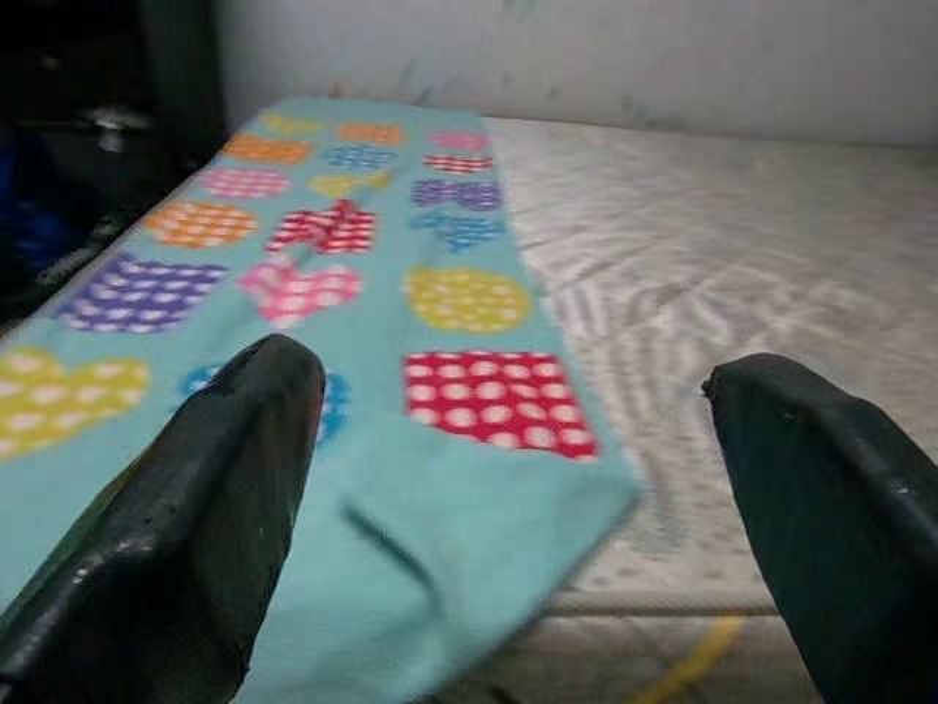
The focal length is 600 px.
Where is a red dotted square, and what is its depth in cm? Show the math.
Pixel: (503, 399)
Endpoints: (404, 382), (583, 409)
Span in the image = sqrt((583 - 404)**2 + (409 - 382)**2) = 181 px
Physical span ~ 14.5 cm
Distance from the camera = focal length * physical span / span in the image = 600 * 14.5 / 181 = 48.1 cm
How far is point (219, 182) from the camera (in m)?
0.856
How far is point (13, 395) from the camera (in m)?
0.425
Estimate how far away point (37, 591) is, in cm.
5.0
